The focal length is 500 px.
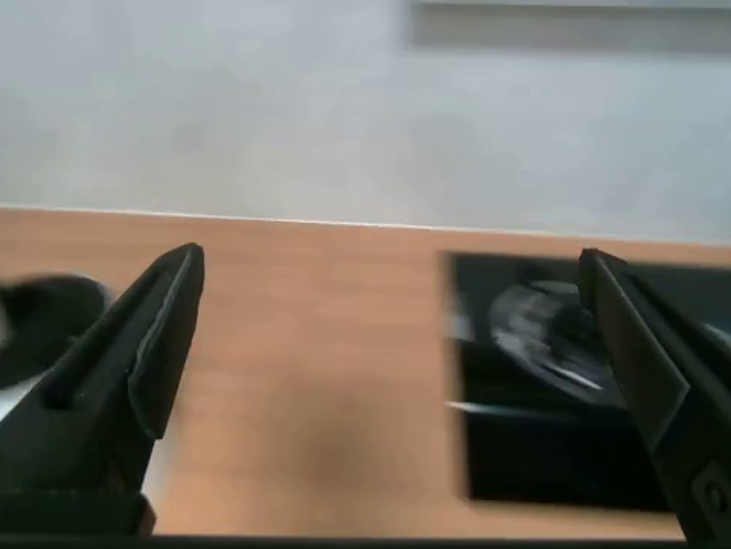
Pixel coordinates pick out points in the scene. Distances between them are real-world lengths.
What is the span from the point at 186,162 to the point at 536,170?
593 millimetres

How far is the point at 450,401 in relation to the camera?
58.1cm

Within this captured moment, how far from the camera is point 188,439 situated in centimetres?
53.6

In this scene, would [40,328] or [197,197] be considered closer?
[40,328]

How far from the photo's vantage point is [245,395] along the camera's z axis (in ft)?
1.923

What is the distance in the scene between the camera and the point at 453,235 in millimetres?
872

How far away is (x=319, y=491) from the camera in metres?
0.490

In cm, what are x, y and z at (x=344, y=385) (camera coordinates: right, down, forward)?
(-2.5, 13.3, 60.2)

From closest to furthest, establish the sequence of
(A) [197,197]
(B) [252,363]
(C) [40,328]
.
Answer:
(C) [40,328], (B) [252,363], (A) [197,197]

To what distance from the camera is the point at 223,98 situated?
77.9 cm

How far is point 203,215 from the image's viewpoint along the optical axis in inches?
36.37

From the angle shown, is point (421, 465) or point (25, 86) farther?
point (25, 86)

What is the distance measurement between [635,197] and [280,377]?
2.140ft

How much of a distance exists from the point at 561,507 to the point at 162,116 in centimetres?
78.1

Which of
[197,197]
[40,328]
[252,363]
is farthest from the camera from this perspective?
[197,197]

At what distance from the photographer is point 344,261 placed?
2.627 ft

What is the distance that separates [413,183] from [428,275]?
0.567 feet

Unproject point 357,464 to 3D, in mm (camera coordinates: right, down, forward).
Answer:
(-9, 196, 515)

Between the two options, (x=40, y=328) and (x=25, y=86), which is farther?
(x=25, y=86)

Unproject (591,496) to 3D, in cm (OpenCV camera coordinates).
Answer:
(22.4, 22.0, 49.6)

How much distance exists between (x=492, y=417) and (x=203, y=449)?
31.9 centimetres

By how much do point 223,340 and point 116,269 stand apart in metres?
0.270

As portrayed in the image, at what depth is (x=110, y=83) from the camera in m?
0.779
